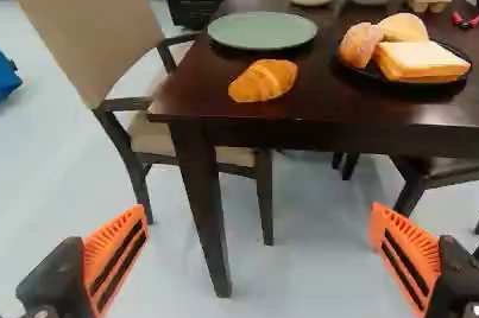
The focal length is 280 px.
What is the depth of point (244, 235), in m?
1.083
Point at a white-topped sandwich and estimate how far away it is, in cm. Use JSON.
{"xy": [422, 59], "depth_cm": 48.0}
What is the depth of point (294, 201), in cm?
119.8
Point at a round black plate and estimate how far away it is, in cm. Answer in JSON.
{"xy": [445, 87], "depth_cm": 48.7}
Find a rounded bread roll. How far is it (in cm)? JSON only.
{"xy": [360, 45], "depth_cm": 51.6}
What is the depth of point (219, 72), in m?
0.531
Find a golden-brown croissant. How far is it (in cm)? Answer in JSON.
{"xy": [263, 80], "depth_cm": 44.3}
